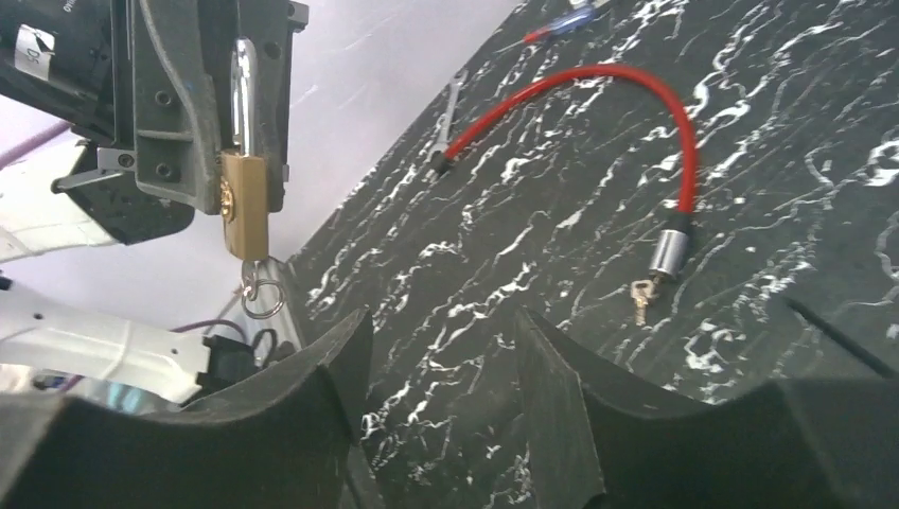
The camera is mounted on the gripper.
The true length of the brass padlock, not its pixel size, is 0.032 m.
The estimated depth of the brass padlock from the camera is 0.139 m.
